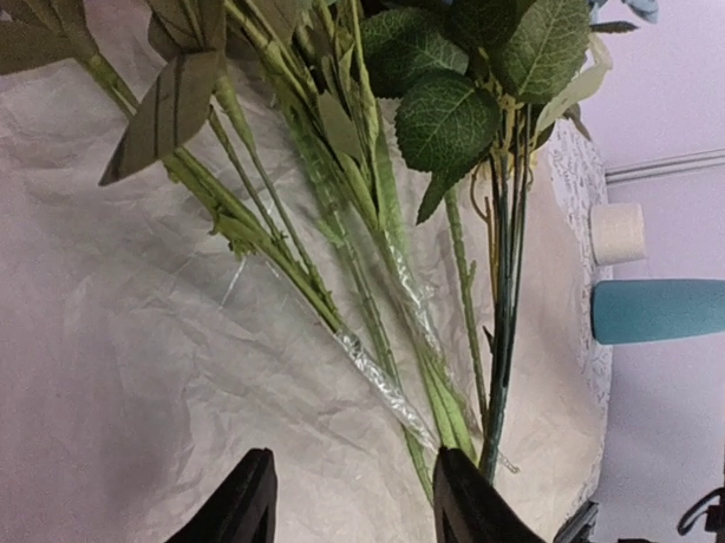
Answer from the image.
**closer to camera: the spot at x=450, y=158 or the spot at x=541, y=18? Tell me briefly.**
The spot at x=541, y=18 is closer to the camera.

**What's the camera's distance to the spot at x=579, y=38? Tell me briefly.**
I'd say 0.103 m.

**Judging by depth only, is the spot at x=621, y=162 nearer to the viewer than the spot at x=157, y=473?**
No

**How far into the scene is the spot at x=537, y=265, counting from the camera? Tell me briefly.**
I'd say 0.337 m.

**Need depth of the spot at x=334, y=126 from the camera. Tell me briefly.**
Its depth is about 0.108 m.

